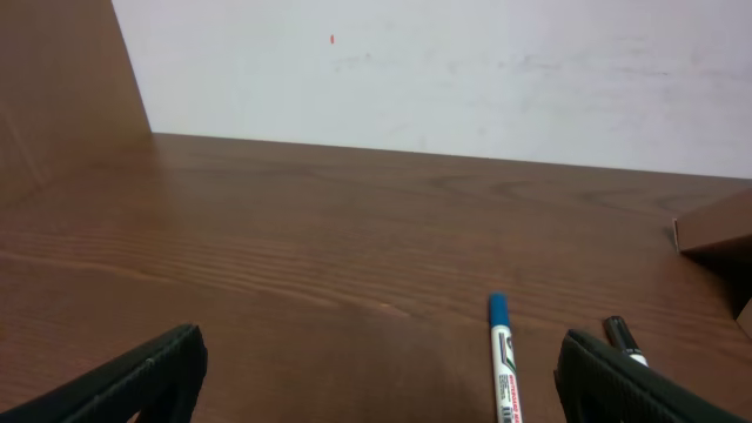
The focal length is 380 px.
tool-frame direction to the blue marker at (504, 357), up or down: Down
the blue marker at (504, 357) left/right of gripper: Right
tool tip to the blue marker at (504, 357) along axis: 13 centimeters
